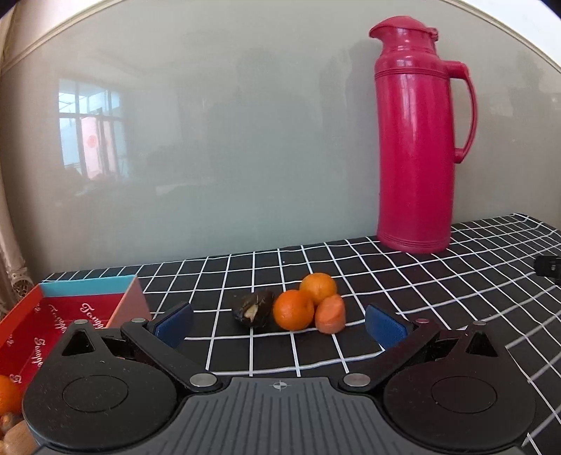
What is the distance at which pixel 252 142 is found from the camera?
40.3 centimetres

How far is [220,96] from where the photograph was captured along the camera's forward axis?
37.1 cm

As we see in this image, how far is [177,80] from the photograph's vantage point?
352mm

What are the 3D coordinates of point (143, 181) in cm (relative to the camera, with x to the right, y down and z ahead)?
(-23.7, -10.4, 40.4)

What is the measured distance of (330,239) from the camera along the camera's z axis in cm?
47.0

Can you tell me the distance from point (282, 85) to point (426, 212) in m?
0.302

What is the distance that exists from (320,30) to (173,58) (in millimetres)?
257

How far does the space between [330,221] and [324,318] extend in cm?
25.5

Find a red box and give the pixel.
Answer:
[59, 315]

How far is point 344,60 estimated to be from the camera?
36.4 centimetres

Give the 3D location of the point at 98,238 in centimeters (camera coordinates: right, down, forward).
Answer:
(-35.7, -0.6, 42.6)

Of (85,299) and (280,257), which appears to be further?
(280,257)

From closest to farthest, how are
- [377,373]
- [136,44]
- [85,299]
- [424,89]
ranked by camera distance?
[377,373] → [85,299] → [424,89] → [136,44]

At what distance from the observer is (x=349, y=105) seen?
0.394 m

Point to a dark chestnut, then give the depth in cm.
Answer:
(254,308), 24.0 cm

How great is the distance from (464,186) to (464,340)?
54.0 cm

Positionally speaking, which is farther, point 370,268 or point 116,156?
point 116,156

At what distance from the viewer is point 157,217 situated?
1.401 feet

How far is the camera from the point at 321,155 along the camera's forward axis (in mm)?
420

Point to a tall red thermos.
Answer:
(417, 139)
